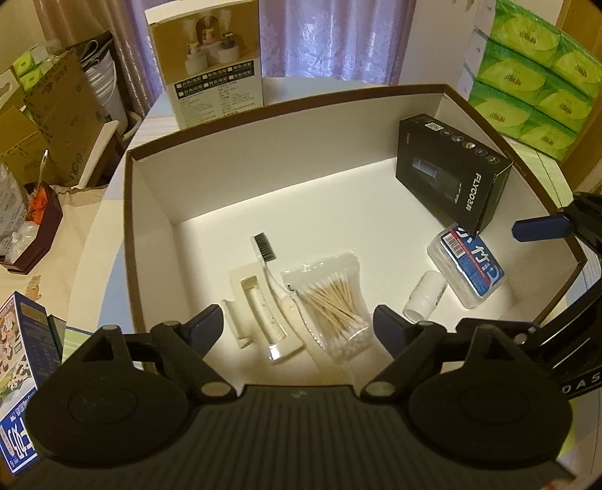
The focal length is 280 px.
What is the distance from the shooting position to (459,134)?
243mm

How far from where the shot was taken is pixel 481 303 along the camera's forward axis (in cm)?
25.3

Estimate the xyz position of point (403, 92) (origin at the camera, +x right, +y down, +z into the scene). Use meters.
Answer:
(0.109, -0.154, 0.250)

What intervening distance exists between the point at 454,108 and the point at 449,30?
78.6 cm

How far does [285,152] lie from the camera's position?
0.268 meters

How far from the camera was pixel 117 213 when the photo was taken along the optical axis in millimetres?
303

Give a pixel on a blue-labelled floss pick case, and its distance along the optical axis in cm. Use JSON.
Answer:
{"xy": [467, 264], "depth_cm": 24.3}

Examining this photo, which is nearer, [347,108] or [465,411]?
[465,411]

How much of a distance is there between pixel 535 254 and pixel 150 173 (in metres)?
0.384

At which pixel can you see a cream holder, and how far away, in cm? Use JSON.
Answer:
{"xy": [250, 301], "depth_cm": 24.9}

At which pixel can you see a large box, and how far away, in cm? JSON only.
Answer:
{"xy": [129, 225], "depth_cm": 16.7}

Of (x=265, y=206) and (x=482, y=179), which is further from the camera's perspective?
(x=265, y=206)

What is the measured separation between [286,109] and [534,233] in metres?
0.233

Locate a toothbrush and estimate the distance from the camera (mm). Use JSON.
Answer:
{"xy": [265, 250], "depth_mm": 274}

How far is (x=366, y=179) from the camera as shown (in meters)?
0.327

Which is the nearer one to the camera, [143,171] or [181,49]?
[143,171]

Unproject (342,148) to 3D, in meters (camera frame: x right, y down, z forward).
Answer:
(0.048, -0.100, 0.294)

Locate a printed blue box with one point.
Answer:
[19,377]

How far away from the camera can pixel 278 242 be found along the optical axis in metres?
0.285

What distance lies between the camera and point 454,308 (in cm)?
25.2

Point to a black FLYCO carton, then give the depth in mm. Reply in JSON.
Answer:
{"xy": [451, 169], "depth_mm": 242}

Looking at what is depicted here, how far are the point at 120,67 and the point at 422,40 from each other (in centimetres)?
136.7

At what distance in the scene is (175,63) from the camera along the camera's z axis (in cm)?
26.4
